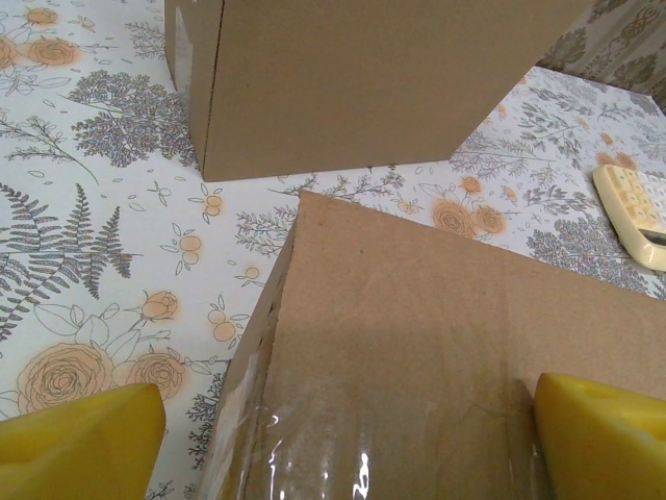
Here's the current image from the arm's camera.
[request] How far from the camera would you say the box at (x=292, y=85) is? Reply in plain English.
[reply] The box at (x=292, y=85) is at a depth of 0.228 m.
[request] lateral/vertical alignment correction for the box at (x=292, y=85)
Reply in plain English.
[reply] For the TCP to aim directly at the box at (x=292, y=85), the required in-plane correction is 0.027 m to the left and 0.056 m up.
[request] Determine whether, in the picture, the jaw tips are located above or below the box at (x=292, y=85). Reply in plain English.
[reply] The jaw tips appear below the box at (x=292, y=85) in the picture.
